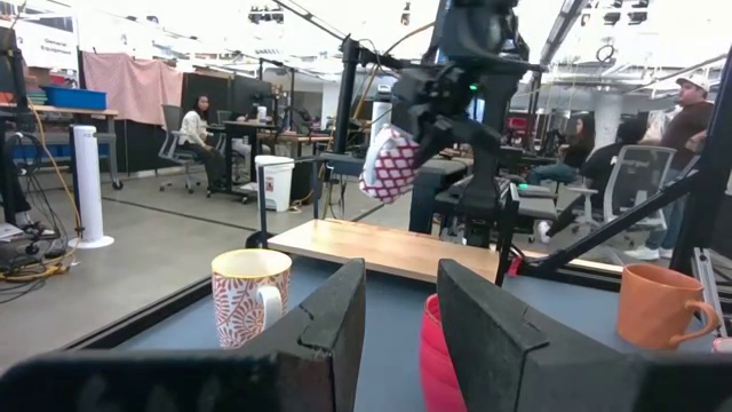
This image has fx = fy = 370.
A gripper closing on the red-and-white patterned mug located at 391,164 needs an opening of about 7.7 cm.
